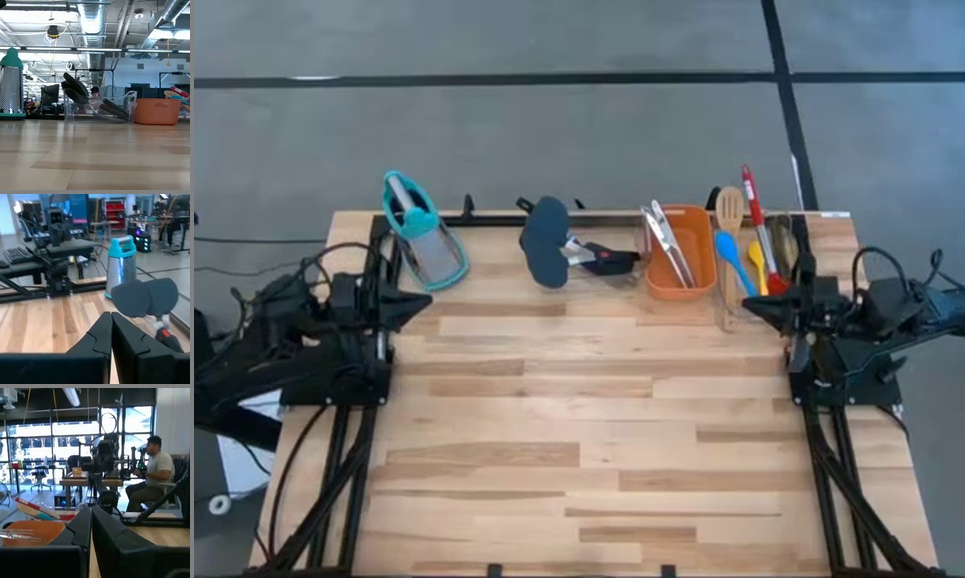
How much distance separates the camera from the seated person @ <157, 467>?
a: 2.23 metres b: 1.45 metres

a

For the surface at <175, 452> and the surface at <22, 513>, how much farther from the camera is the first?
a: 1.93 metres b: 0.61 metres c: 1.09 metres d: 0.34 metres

c

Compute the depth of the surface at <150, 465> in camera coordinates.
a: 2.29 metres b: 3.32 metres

a

